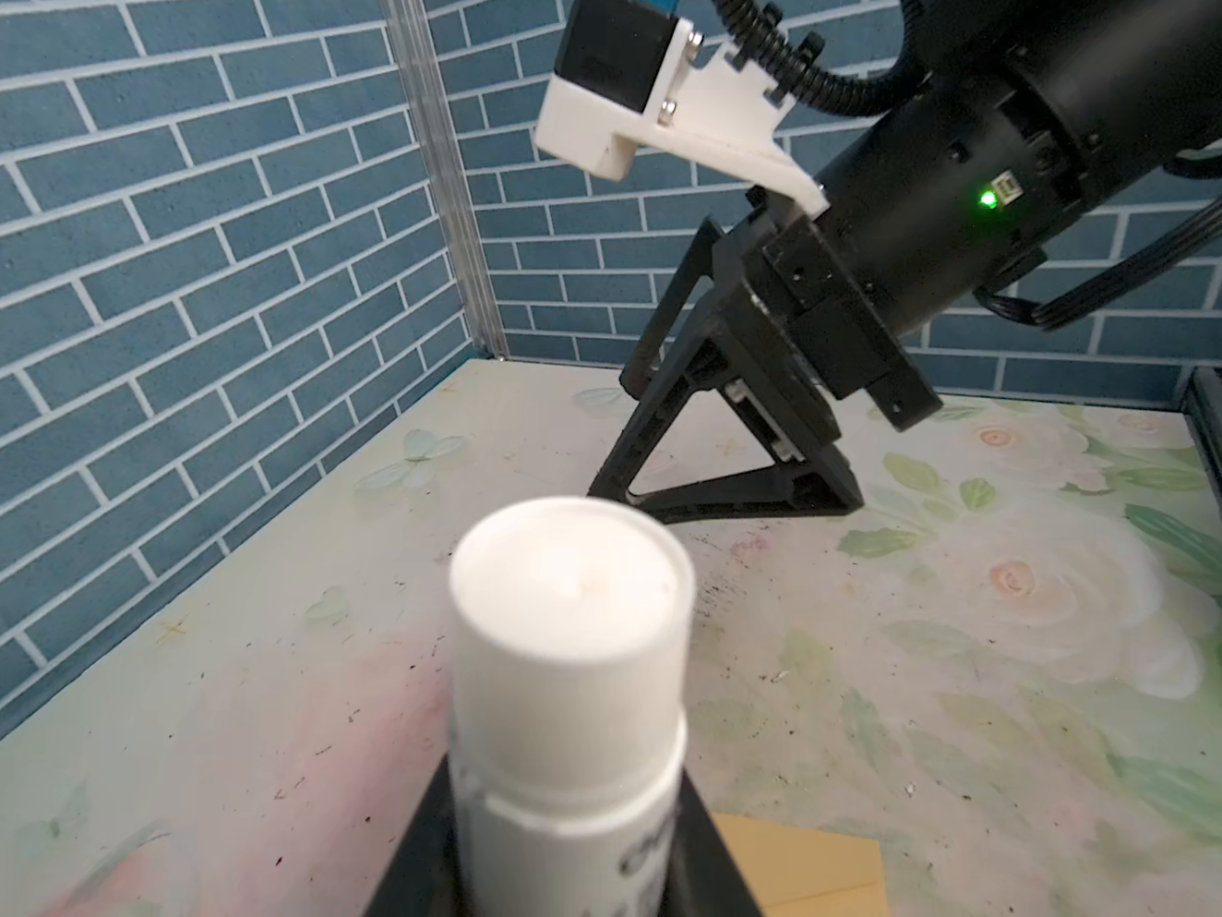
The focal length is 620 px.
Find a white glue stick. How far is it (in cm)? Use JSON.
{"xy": [532, 838], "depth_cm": 5.8}
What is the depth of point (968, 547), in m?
0.41
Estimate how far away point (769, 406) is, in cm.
16.6
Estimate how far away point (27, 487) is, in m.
0.47
